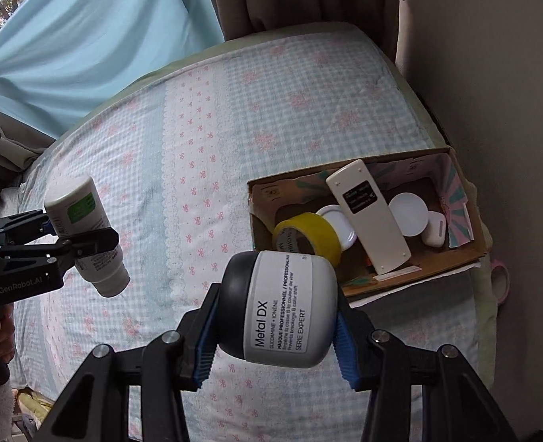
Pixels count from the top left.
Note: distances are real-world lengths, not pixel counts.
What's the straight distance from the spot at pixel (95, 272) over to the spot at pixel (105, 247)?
2.9 cm
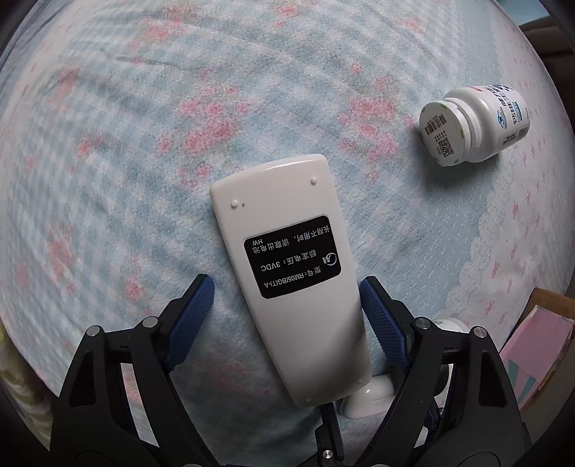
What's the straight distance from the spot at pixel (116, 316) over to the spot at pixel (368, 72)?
43.4 cm
